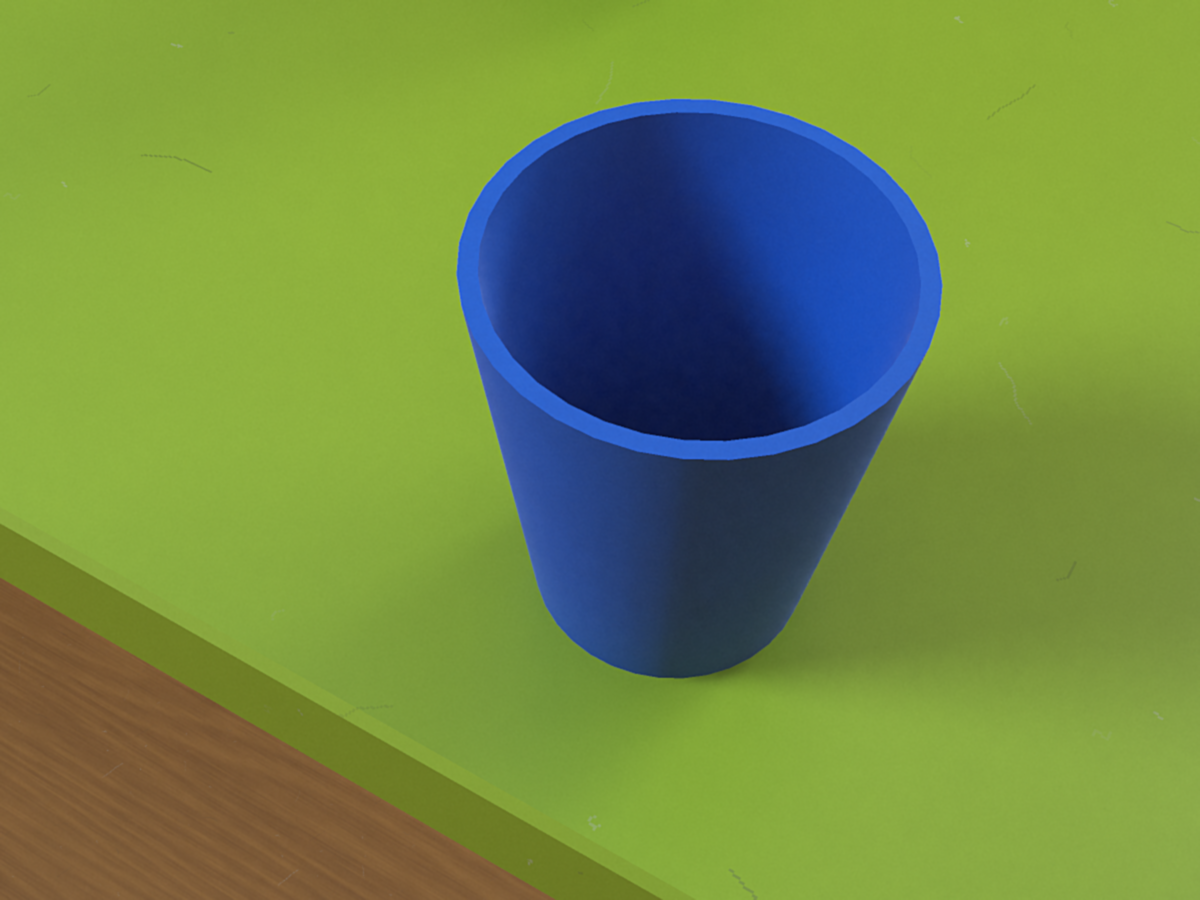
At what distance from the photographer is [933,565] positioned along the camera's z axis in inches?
11.91

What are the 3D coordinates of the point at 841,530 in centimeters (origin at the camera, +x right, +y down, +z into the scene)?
(4.4, 1.5, 30.7)

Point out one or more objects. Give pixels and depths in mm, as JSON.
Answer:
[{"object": "cup", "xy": [690, 337], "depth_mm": 291}]

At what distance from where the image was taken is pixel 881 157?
0.364 m

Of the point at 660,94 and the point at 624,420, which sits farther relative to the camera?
the point at 660,94

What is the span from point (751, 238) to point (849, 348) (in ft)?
0.079

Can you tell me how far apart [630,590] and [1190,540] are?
0.114m

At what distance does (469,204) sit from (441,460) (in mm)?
66

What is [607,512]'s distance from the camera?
0.782ft

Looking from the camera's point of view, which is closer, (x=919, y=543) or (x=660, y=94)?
(x=919, y=543)

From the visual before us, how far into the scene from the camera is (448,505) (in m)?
0.308

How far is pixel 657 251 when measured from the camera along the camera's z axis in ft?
0.909

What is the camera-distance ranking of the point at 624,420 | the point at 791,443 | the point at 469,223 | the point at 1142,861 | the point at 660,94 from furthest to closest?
the point at 660,94 > the point at 624,420 > the point at 1142,861 > the point at 469,223 > the point at 791,443

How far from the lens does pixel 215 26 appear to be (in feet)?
1.263

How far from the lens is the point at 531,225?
258mm

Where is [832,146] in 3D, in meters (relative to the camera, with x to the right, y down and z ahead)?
(0.035, -0.046, 0.254)

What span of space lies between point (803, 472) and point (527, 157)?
0.065m

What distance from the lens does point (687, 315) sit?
11.31 inches
